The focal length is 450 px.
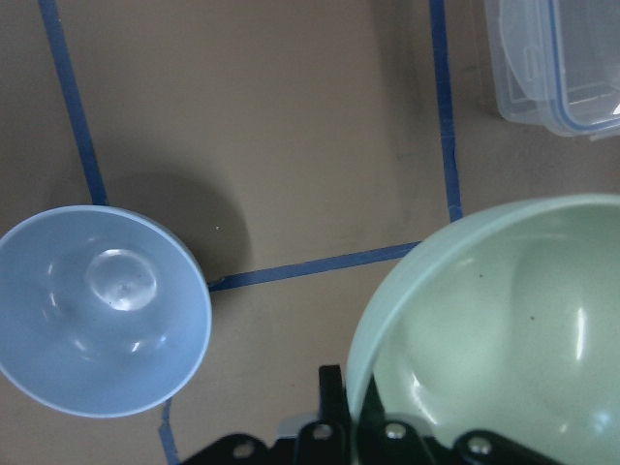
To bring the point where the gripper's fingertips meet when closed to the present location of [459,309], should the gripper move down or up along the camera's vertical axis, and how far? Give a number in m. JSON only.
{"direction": "up", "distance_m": 0.028}

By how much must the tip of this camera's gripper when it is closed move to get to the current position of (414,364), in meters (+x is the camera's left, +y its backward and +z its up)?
(-0.029, -0.019, 0.005)

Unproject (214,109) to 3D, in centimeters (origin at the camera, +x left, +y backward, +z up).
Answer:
(6.5, -30.1, 8.2)

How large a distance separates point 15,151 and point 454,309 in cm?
29.1

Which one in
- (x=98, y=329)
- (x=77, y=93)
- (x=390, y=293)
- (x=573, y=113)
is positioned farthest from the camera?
(x=98, y=329)

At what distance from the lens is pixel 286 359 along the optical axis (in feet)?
1.149

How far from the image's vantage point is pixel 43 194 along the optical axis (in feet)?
0.998

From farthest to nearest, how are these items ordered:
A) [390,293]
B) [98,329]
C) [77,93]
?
[98,329], [77,93], [390,293]

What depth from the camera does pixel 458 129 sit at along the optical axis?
0.319 meters

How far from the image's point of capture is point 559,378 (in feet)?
0.584

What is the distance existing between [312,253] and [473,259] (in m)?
0.173

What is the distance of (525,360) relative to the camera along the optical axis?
180mm

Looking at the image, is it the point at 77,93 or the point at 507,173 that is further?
the point at 507,173

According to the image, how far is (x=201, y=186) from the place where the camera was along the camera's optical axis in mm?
313

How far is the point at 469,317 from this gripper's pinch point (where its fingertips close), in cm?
5.8

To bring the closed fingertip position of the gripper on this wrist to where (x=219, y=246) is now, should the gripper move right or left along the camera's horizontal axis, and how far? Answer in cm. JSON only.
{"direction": "left", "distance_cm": 7.8}

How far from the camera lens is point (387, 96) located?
1.014ft

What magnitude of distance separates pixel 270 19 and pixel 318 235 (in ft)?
0.486

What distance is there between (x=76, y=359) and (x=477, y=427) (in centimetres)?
25.6

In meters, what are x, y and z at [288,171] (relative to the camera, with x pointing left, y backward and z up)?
(0.017, -0.315, 0.042)

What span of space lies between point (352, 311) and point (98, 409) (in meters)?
0.184

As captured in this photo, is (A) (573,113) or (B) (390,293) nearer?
(B) (390,293)

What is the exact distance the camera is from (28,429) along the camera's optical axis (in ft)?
1.133

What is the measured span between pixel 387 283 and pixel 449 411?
0.070 metres

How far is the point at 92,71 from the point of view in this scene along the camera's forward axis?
0.289 metres

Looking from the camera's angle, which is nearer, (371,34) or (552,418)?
(552,418)

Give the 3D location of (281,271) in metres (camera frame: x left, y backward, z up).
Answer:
(0.023, -0.333, -0.029)
